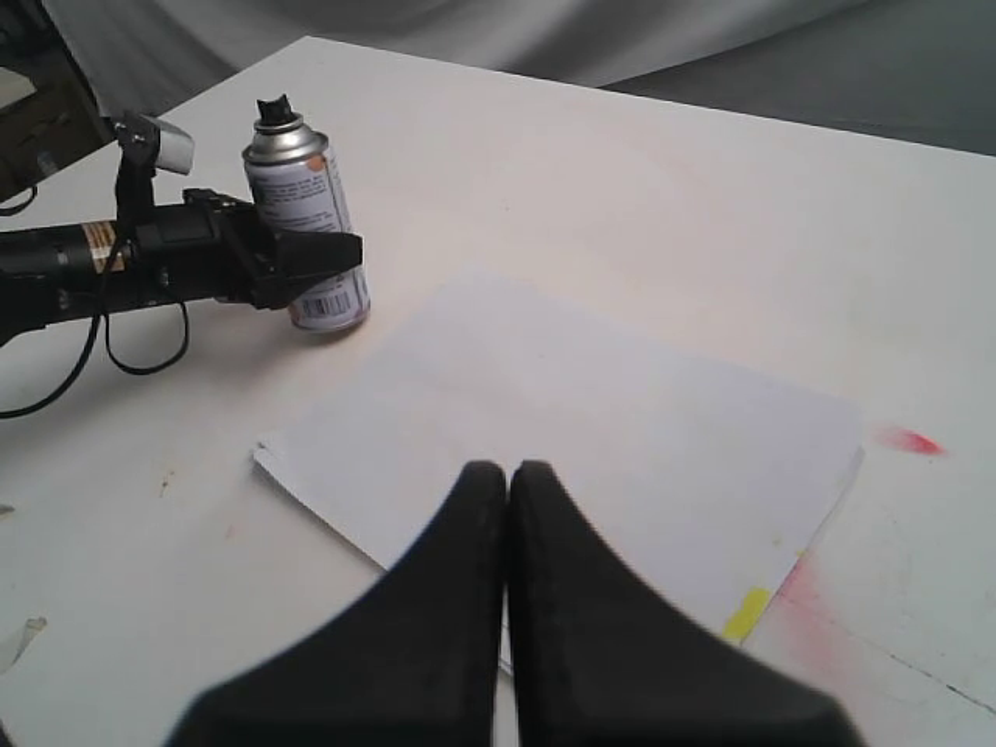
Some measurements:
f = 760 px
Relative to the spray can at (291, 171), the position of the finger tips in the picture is lower.
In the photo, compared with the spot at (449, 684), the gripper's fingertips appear higher.
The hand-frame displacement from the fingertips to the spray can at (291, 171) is 12.6 centimetres left, 0.6 centimetres up and 39.1 centimetres forward.
